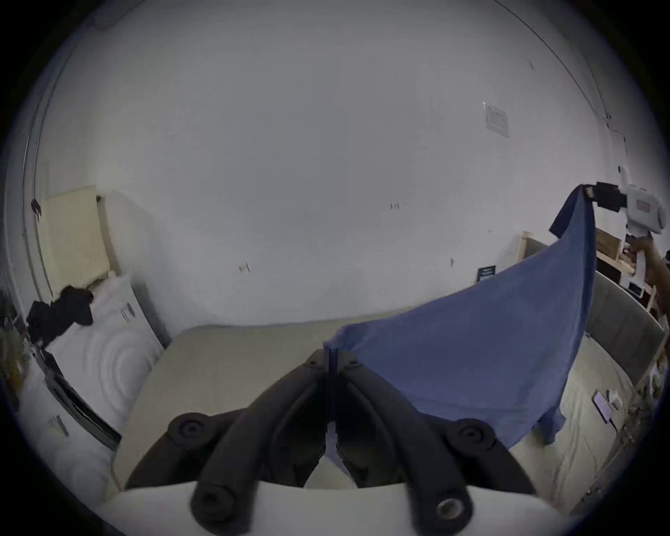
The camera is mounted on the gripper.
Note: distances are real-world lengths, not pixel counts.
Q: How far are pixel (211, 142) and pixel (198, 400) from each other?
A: 36.0 in.
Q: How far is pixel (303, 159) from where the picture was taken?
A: 25.3 in.
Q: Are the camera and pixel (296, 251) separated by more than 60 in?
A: No.
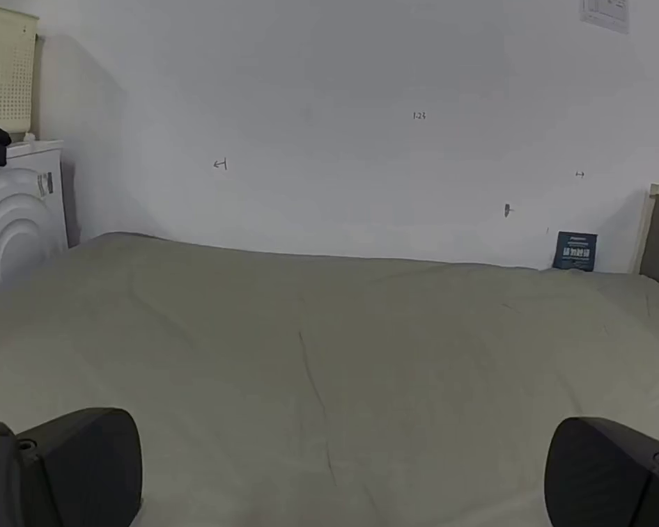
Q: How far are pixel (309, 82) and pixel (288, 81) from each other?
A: 2.8 in.
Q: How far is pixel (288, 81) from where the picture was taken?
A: 45.8 in.
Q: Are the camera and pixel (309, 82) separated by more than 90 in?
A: No.
